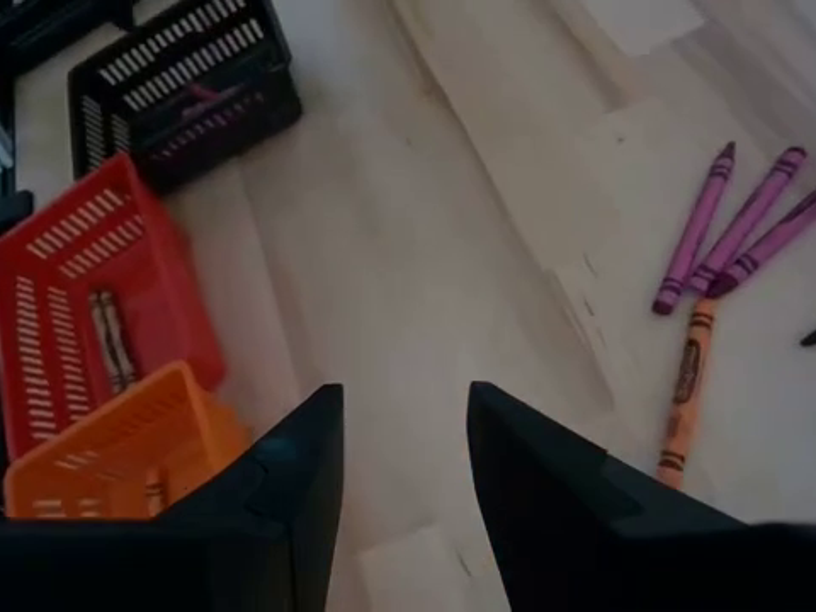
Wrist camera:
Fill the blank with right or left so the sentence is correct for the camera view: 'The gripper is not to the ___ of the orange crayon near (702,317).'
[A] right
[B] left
A
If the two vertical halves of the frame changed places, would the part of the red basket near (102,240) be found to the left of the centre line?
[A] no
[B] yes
A
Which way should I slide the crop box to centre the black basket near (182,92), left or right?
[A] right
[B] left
B
